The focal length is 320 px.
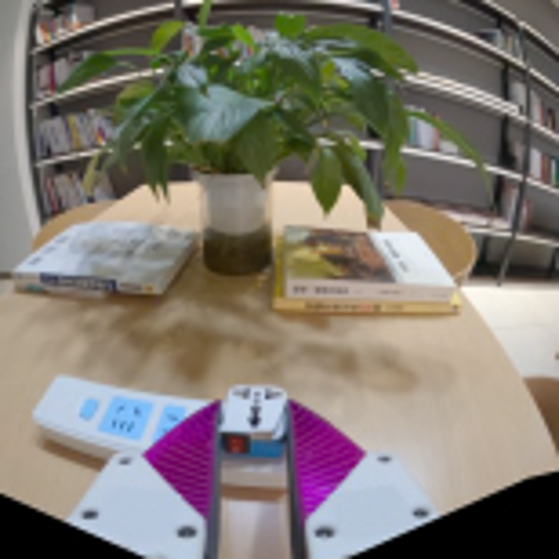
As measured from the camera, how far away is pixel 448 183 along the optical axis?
6.199 ft

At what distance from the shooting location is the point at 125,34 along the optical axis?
1.36 m

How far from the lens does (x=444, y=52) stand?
1411mm

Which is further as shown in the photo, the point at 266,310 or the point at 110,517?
the point at 266,310

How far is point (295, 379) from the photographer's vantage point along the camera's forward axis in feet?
0.87

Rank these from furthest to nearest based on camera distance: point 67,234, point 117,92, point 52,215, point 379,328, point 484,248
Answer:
point 484,248 → point 52,215 → point 117,92 → point 67,234 → point 379,328

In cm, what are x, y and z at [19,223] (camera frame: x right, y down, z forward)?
(-175.8, -39.8, 160.4)

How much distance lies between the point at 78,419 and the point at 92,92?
7.161ft

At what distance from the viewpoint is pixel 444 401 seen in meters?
0.24

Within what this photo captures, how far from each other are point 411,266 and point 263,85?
0.27 meters

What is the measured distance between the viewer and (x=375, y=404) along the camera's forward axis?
0.794 feet

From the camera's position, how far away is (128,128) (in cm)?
23.4

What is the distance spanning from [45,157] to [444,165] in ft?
8.81

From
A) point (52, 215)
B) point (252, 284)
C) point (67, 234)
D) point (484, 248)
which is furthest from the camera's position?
point (484, 248)

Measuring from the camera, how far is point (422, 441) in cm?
20.7

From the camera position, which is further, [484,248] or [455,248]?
[484,248]

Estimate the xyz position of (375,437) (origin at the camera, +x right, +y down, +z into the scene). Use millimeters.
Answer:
(76, 119, 214)

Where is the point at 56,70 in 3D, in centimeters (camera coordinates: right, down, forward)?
(-136.4, -134.9, 127.5)

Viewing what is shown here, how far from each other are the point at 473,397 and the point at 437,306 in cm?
12.9

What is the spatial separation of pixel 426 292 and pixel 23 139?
2248 millimetres

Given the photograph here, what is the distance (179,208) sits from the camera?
2.193ft

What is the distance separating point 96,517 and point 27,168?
225.5cm

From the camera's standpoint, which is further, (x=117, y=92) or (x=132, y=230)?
(x=117, y=92)
